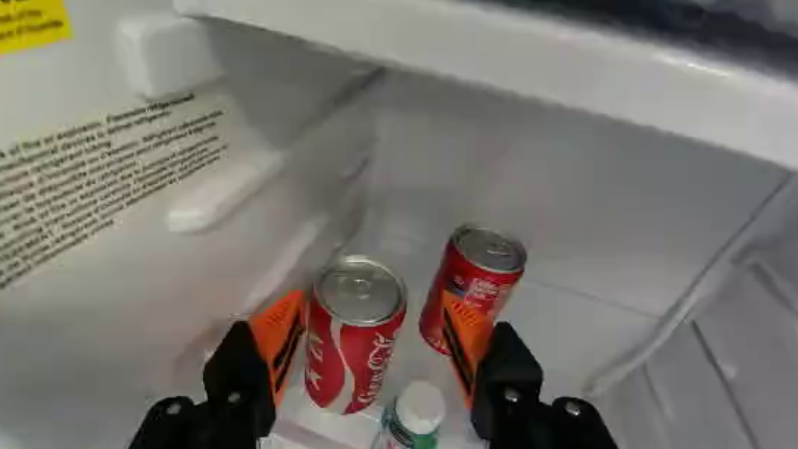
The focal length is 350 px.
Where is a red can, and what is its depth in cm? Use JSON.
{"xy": [359, 296], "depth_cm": 20.1}
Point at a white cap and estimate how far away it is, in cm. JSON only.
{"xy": [421, 407], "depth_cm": 29.5}
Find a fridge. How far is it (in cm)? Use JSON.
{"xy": [301, 72], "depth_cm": 18.4}
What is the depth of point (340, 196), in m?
0.32
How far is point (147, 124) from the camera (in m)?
0.11
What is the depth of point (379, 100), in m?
0.34
